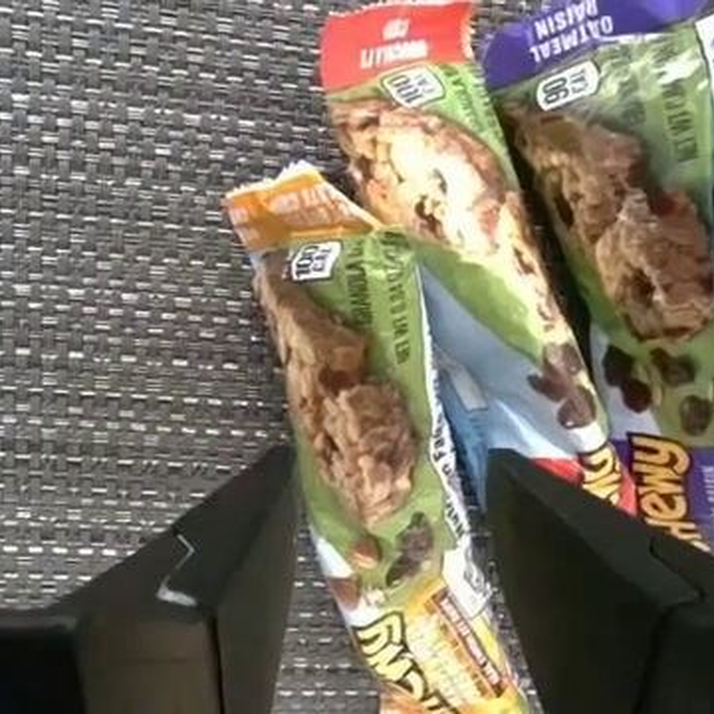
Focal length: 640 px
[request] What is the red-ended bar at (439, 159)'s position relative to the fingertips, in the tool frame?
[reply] 0.7 cm right, then 5.1 cm up, then 1.7 cm forward
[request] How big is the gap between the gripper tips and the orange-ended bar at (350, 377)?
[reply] about 1.8 cm
